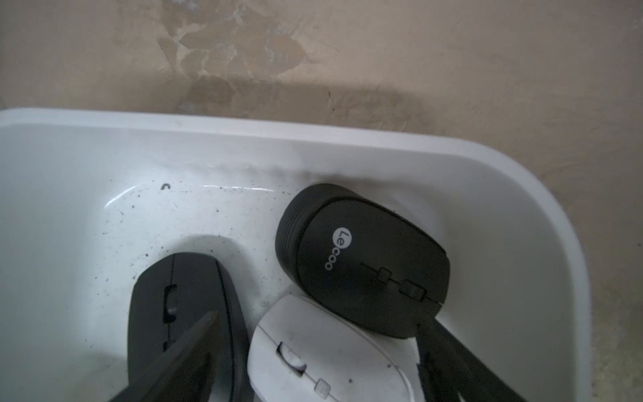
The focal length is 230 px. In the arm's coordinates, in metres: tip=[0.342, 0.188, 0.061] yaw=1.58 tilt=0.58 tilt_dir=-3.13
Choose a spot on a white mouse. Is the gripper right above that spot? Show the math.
White mouse: pixel (313, 357)
Spot straight below the gripper: (319, 308)
Offset right in the image ≈ -0.002 m
Offset up in the image ≈ -0.022 m
Image right, in the arm's axes = (cos(yaw), sin(yaw)) = (cos(1.58), sin(1.58)) = (-0.009, 1.000)
Image up, in the arm's axes = (-sin(yaw), cos(yaw)) = (-1.000, -0.009)
Move = offset right · image right + offset up · image up = -0.002 · (-0.009, 1.000) + (-0.022) · (-1.000, -0.009) = (0.022, -0.002) m
New position = tip + move = (0.342, 0.188) + (0.022, -0.002) = (0.364, 0.186) m
Length of the move = √(0.022² + (-0.002)²) = 0.022 m
Lined up (within 0.02 m)? 0.022 ≥ 0.02, so no
